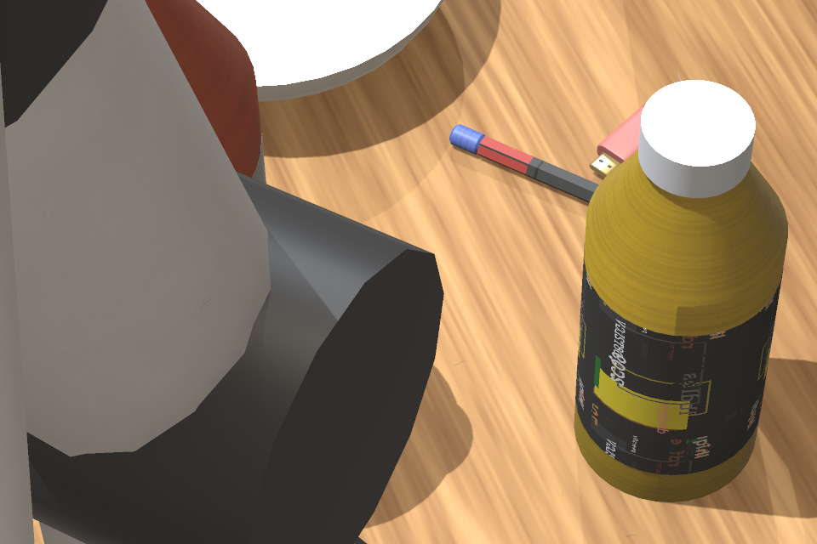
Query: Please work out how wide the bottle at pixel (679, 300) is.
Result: 2.1 inches.
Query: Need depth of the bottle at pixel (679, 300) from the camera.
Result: 27.7 inches.
